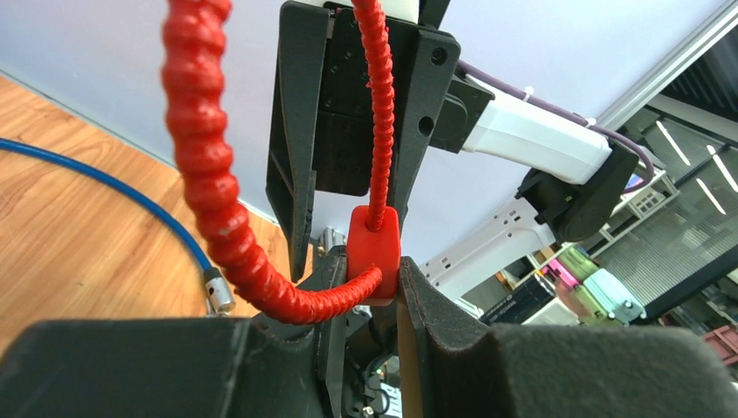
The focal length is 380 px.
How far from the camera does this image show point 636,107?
712mm

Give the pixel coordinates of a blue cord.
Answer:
(109, 180)

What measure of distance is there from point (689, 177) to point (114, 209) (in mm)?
5016

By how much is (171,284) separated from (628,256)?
461.7 cm

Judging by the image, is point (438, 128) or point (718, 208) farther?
point (718, 208)

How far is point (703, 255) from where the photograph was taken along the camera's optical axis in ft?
11.742

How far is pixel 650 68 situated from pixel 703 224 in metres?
4.067

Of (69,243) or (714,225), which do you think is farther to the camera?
(714,225)

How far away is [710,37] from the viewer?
2.117 ft

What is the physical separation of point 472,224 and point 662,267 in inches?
155.77

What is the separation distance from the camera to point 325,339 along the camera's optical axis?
0.083m

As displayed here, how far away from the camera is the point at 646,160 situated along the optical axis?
0.397 metres

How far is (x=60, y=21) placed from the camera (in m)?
0.553

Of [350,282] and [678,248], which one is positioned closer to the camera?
[350,282]

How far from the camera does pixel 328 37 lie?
17.4 cm

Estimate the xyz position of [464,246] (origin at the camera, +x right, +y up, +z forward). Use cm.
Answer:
(11.6, -4.3, 49.4)

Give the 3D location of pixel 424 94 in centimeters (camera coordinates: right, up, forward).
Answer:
(2.3, 5.6, 17.7)

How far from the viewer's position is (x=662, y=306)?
3.570 m
